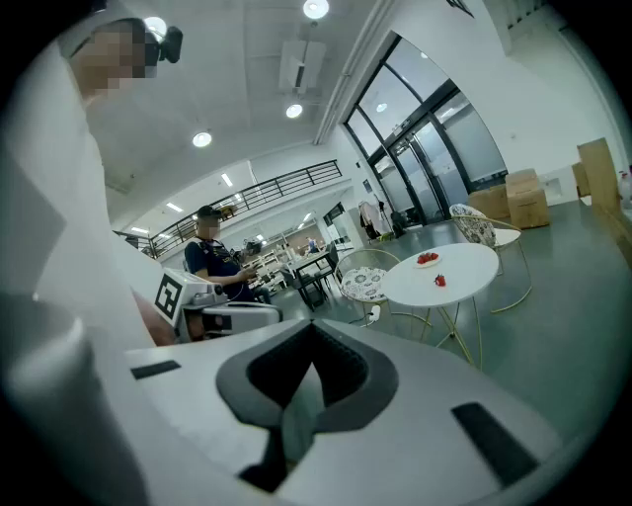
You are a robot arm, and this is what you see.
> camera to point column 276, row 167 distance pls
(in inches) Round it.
191 inches.
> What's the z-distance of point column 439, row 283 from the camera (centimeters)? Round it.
40 centimeters.
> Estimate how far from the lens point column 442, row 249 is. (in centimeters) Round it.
62 centimeters.
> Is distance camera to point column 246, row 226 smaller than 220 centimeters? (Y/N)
N.
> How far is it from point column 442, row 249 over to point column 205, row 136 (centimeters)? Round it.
551 centimeters.
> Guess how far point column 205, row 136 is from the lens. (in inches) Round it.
121 inches.
